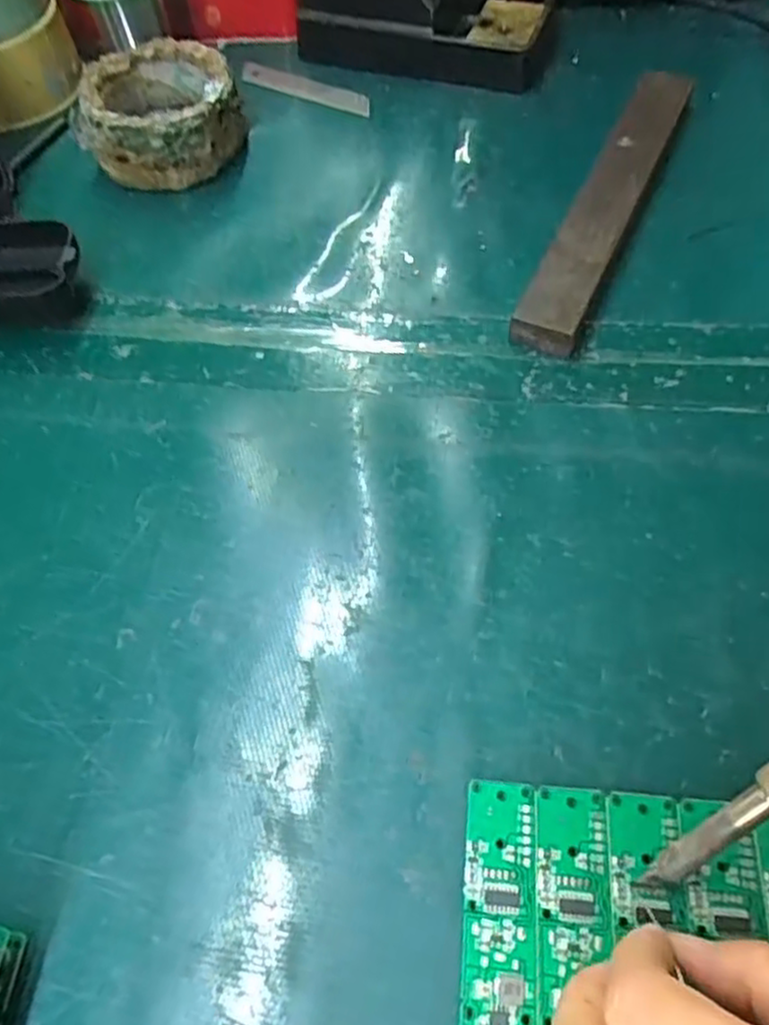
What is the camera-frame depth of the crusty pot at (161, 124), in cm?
41.3
